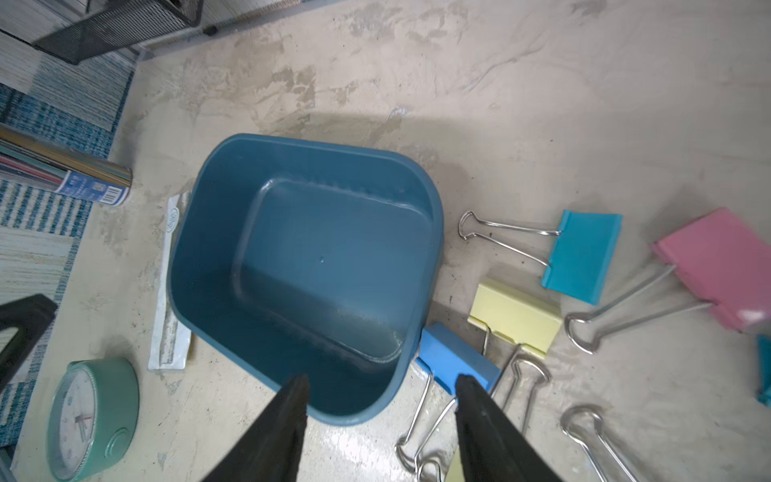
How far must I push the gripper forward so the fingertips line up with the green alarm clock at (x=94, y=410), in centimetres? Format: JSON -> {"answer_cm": 13.0}
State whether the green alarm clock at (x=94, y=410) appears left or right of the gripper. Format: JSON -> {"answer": "left"}
